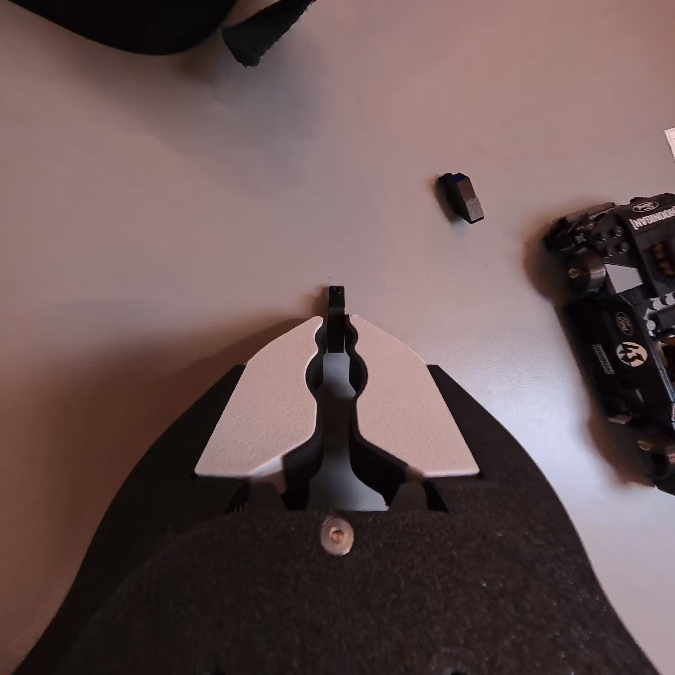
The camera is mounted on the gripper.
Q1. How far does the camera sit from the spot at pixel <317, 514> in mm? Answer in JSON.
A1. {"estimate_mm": 52}

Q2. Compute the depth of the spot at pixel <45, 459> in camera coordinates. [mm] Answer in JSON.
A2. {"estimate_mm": 128}

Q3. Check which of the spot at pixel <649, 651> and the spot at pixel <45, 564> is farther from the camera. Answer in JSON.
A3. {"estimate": "spot at pixel <649, 651>"}

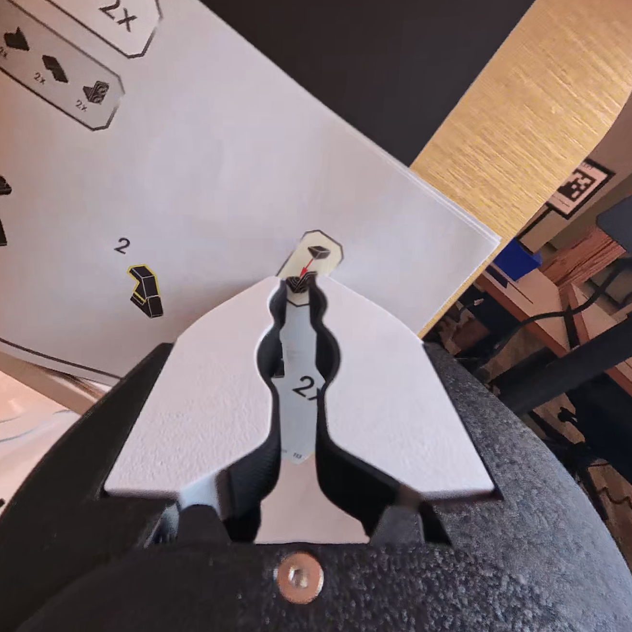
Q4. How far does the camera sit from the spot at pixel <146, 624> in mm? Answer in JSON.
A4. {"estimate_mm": 46}

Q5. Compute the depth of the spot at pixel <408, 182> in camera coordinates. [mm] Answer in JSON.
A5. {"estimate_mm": 125}

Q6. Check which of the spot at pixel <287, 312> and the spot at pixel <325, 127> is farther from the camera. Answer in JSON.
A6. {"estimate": "spot at pixel <287, 312>"}

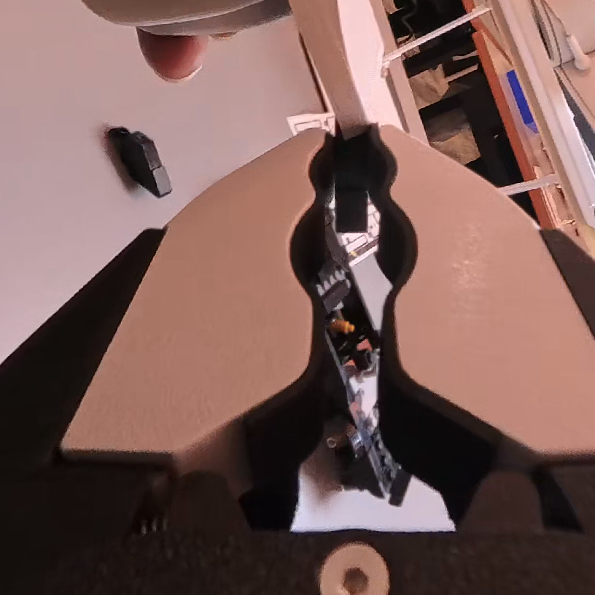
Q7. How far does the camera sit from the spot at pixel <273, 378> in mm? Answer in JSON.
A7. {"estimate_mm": 75}

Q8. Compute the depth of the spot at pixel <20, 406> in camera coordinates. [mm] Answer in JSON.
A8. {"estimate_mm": 76}

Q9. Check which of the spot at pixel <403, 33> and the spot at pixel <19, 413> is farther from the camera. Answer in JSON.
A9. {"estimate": "spot at pixel <403, 33>"}

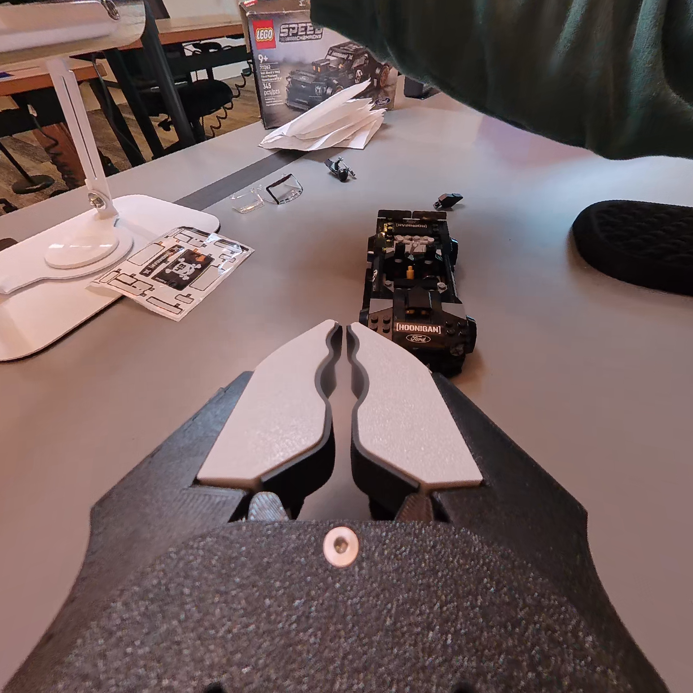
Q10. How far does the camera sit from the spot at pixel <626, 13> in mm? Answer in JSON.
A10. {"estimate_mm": 161}

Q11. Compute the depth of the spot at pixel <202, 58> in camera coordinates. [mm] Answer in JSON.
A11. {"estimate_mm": 1471}

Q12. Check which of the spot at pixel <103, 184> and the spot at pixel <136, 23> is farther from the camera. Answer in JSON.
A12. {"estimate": "spot at pixel <103, 184>"}

